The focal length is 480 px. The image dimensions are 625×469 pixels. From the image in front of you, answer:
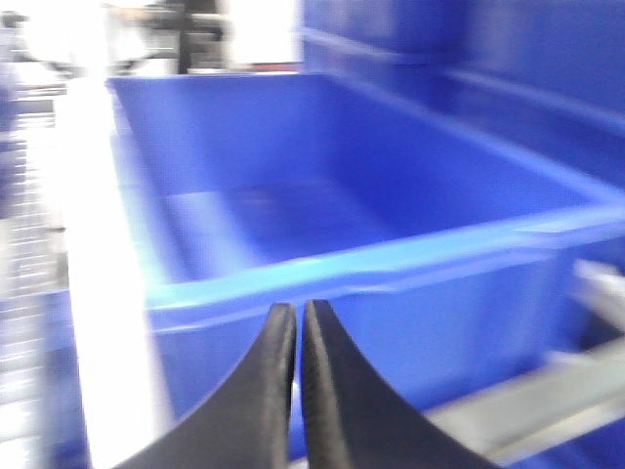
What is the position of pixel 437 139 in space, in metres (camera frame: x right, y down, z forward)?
(0.153, -0.083, 0.539)

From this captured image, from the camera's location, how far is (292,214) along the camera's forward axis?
2.324 ft

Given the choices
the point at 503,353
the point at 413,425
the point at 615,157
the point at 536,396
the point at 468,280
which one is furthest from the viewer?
the point at 615,157

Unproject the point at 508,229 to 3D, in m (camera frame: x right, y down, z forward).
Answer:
(0.138, 0.010, 0.322)

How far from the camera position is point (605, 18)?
21.54 inches

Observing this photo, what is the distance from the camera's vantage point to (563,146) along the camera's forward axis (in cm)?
60.4

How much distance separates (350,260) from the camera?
0.887 feet

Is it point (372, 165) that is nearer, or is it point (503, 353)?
point (503, 353)

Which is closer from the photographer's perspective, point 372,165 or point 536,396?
point 536,396

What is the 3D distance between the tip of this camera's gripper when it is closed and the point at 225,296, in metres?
0.130

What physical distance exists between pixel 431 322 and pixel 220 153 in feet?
1.485

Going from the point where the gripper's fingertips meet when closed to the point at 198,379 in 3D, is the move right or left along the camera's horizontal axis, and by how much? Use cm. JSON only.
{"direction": "left", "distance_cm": 5.6}

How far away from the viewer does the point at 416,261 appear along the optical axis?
0.288m

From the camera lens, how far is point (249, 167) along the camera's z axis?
0.724 meters

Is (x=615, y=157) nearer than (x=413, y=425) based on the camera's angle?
No

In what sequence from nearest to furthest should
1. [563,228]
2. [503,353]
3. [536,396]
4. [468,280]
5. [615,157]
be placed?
[468,280] < [563,228] < [503,353] < [536,396] < [615,157]

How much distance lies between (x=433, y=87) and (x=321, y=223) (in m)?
0.301

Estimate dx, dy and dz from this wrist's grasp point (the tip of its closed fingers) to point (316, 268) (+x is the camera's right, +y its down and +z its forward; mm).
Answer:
(8, 0, 145)

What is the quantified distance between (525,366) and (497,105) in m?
0.414

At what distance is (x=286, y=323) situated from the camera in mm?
101

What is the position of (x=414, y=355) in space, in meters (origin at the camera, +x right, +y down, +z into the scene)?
(0.078, 0.097, 0.332)

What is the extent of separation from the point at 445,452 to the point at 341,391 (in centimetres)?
2.0

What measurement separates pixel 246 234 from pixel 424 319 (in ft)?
1.253

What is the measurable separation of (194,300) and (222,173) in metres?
0.484

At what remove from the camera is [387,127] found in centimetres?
61.1

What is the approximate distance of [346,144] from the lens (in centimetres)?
69.7

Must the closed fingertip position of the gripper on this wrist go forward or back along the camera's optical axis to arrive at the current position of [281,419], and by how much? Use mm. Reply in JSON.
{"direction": "back", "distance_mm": 51}
